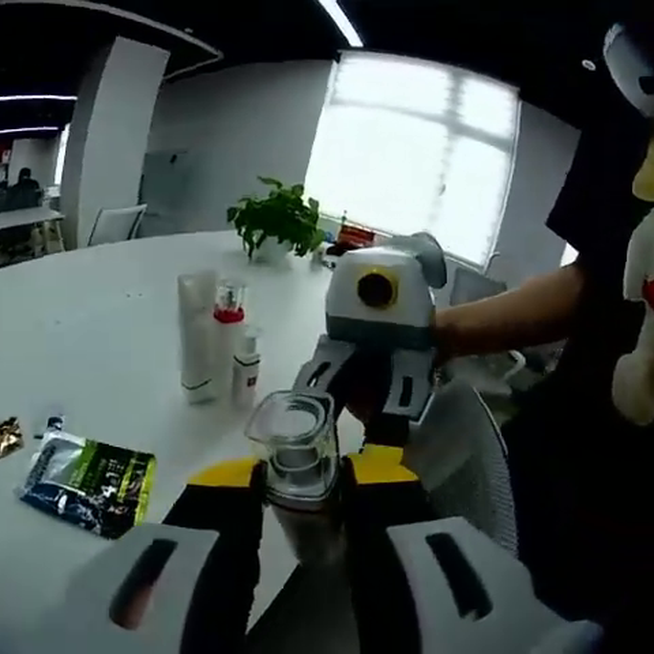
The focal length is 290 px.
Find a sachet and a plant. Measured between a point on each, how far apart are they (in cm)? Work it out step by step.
Sachet: pixel (93, 484), depth ≈ 22.4 cm
Plant: pixel (278, 220), depth ≈ 101.9 cm
Difference in the image plane ≈ 59.0 cm
Depth difference = 101.9 - 22.4 = 79.5 cm
Total distance = √(difference in the image plane² + depth difference²) = √(59.0² + 79.5²) = 99.0 cm
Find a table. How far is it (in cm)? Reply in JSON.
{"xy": [52, 354], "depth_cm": 38.1}
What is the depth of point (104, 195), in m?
2.206
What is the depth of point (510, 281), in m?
1.864
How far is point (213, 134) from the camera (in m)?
2.632
